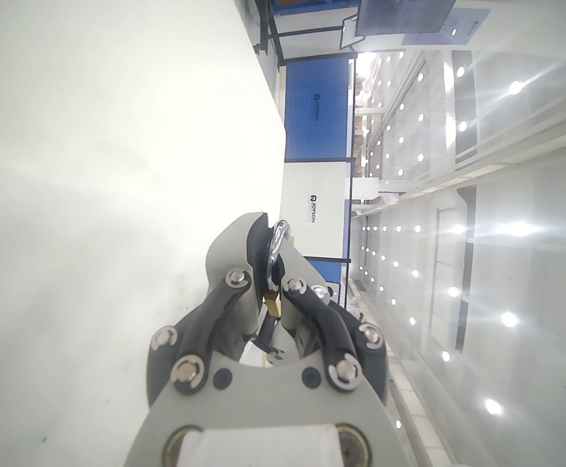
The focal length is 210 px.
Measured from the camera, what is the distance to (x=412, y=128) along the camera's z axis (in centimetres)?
477.2

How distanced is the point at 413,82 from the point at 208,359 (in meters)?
6.309

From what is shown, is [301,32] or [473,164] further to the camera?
[473,164]

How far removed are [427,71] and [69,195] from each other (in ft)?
19.770

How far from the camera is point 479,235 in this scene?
3.542 metres

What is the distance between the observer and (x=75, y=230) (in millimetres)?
113

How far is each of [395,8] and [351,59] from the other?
1202 mm

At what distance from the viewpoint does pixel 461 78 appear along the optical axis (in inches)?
131.43

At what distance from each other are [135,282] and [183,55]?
20.7cm

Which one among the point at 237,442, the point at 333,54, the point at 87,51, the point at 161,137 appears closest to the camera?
the point at 237,442

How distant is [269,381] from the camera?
0.059 metres

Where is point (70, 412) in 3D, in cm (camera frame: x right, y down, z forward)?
(-12.0, 10.5, 10.9)

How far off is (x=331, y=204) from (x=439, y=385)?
179.67 inches

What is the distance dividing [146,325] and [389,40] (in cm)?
363.1

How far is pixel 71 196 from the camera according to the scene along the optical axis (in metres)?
0.110

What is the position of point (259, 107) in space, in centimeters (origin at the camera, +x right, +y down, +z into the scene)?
(-3.0, -24.2, 40.3)

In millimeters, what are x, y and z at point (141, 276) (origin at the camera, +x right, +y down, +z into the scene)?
(-103, 33, 160)

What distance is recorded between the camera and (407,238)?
5.663 metres

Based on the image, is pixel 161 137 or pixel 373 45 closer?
pixel 161 137

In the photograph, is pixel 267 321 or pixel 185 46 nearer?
pixel 185 46

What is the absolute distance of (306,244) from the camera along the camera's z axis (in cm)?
309.7

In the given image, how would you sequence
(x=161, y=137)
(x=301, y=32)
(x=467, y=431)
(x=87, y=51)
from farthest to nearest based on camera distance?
(x=467, y=431), (x=301, y=32), (x=161, y=137), (x=87, y=51)

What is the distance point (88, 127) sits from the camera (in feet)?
0.378
